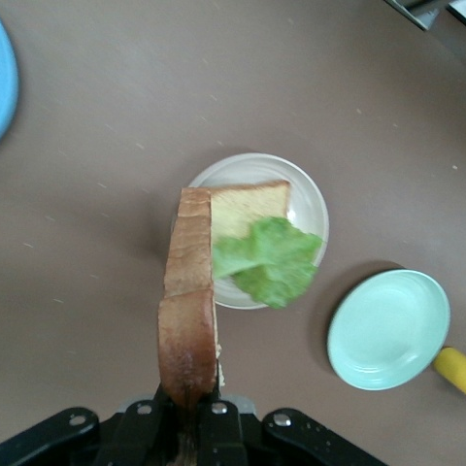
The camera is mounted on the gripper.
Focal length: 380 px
the mint green plate width (real) ... 20.0 centimetres
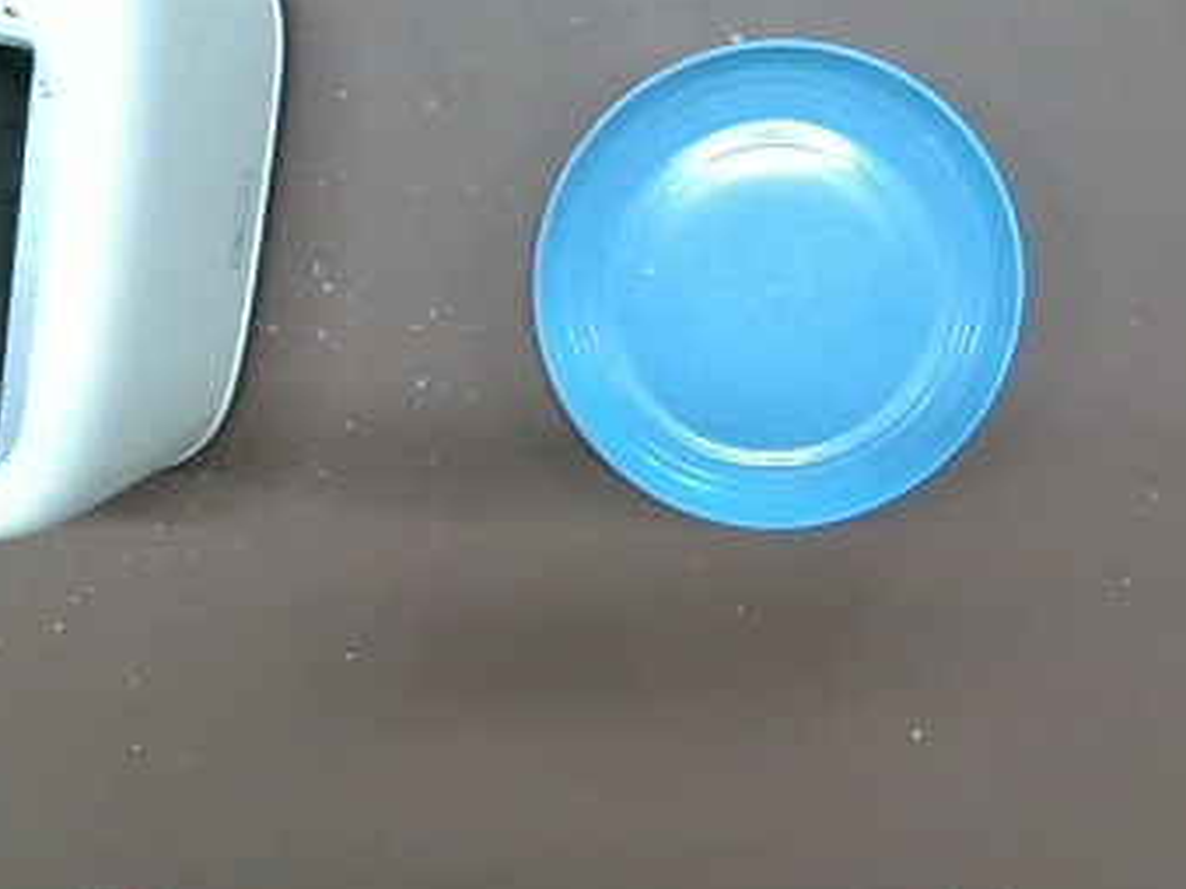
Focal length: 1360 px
the plate at (x=778, y=260) width (real) ... 19.8 centimetres
